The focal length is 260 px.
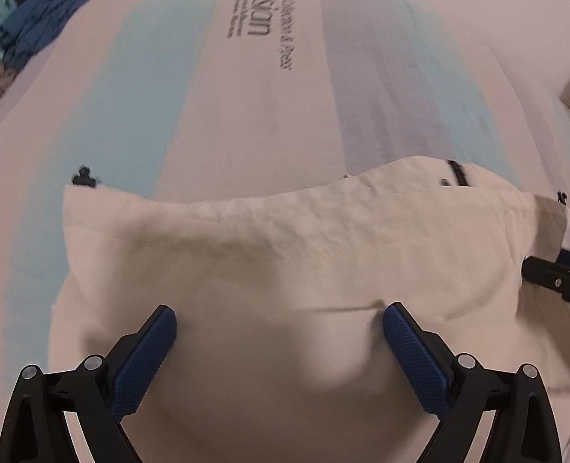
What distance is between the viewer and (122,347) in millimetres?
78

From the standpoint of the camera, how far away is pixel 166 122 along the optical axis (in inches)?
8.21

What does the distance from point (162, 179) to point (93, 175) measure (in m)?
0.066

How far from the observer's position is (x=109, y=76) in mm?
213

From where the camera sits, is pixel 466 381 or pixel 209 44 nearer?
pixel 466 381

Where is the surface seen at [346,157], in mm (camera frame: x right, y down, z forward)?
(52, -62, 212)

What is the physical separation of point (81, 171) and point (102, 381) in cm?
18.4

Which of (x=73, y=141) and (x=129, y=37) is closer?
(x=73, y=141)

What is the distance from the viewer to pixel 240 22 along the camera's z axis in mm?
282

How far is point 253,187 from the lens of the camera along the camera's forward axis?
0.195m

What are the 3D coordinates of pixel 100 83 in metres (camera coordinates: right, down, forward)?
(-0.206, -0.169, 0.208)

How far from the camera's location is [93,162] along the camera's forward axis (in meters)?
0.177

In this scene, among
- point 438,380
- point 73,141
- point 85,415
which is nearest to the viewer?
point 85,415

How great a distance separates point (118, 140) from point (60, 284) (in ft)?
0.432

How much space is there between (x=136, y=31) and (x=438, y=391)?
0.459 m

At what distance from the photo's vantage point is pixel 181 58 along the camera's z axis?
242 mm

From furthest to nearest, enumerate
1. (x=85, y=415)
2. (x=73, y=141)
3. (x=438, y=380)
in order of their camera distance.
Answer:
(x=73, y=141) > (x=438, y=380) > (x=85, y=415)

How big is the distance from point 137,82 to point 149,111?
5.5 cm

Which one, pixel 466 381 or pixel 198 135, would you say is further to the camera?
pixel 198 135

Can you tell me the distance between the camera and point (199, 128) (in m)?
0.208

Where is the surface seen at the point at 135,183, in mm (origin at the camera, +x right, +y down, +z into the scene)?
(-117, -38, 181)

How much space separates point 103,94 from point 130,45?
4.03 inches

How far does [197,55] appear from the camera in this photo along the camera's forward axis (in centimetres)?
24.9
